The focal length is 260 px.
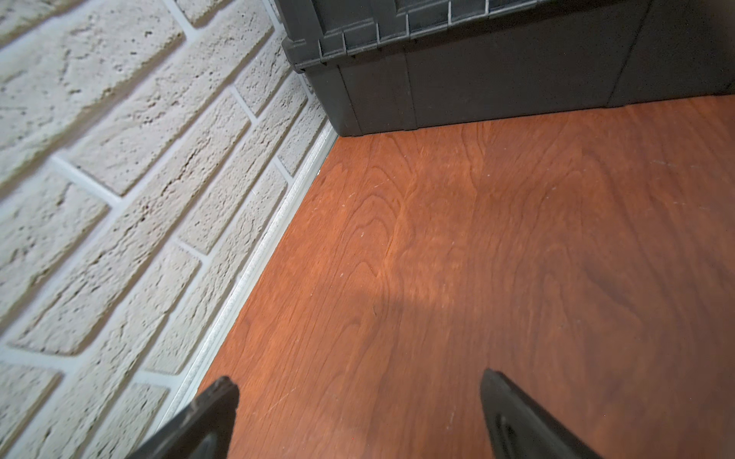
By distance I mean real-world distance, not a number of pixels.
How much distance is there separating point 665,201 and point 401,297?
0.20 metres

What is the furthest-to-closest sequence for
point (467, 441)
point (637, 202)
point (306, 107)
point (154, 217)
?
point (306, 107), point (154, 217), point (637, 202), point (467, 441)

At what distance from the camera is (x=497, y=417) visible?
8.5 centimetres

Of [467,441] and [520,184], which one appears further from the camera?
[520,184]

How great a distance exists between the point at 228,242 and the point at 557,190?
0.34 m

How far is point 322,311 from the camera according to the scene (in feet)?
0.76

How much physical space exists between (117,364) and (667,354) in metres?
0.40

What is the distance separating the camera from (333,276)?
24.7cm

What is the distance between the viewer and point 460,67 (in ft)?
0.78

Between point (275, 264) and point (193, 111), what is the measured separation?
166 mm

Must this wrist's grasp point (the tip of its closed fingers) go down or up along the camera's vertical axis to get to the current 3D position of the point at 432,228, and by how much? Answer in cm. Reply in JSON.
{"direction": "up", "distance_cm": 5.5}

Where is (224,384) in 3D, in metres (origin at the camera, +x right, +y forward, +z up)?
(-0.045, 0.084, -0.046)

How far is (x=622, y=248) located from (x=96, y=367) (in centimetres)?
41.8

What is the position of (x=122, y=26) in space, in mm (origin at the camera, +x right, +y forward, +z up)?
(-192, 204, 156)

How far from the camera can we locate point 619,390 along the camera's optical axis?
0.14 metres

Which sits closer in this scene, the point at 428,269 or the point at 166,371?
the point at 428,269

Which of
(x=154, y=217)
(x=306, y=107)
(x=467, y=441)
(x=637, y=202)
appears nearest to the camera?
(x=467, y=441)

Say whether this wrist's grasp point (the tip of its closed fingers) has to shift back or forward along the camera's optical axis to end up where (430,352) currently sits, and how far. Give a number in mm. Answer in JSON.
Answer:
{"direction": "forward", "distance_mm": 88}

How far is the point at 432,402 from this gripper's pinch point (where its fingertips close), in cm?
9.9

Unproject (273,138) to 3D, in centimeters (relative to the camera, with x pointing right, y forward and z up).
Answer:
(-12.3, 35.4, 12.4)

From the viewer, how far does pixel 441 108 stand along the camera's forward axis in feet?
0.92

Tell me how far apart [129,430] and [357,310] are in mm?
248

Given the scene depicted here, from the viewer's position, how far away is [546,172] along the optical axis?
0.23m

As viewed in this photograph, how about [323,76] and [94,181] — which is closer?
[94,181]

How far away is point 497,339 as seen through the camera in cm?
17.3

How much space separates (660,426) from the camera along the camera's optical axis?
0.13 meters

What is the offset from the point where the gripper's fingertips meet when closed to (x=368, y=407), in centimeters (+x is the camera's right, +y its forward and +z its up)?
(0.3, 8.3, -6.3)
